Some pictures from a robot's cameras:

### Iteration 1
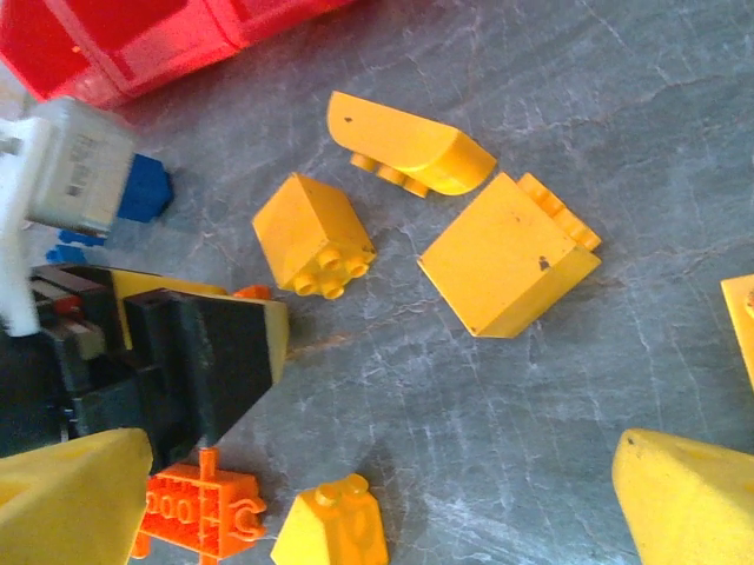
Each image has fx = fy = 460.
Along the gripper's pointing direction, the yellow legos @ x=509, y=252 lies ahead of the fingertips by 5 cm.
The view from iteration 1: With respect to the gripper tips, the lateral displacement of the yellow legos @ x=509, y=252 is 4 cm to the right.

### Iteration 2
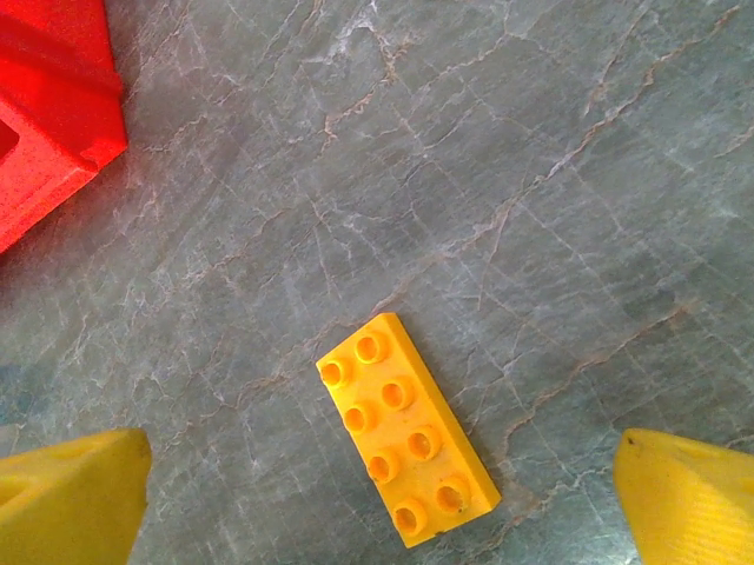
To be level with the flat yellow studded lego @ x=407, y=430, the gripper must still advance 3 cm.

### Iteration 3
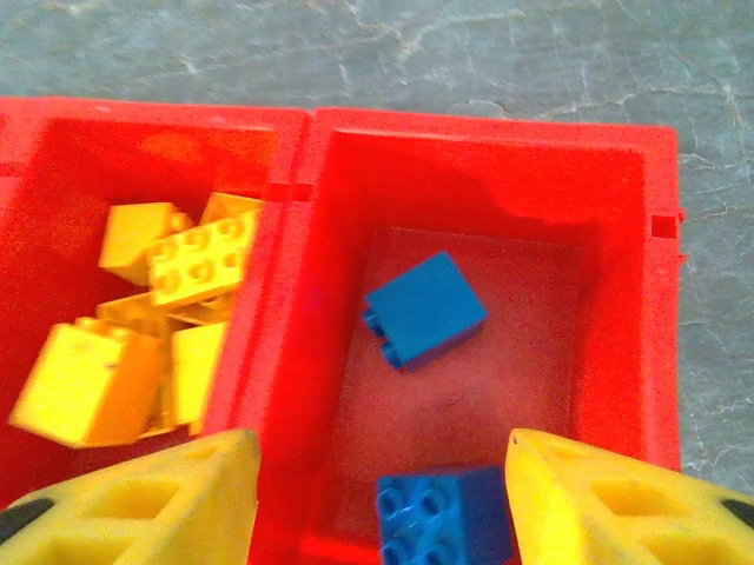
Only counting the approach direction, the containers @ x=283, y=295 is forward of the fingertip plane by 6 cm.
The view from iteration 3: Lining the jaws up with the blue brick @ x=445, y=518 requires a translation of 2 cm to the right and 6 cm down.
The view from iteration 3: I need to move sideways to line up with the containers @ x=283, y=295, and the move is 3 cm to the left.
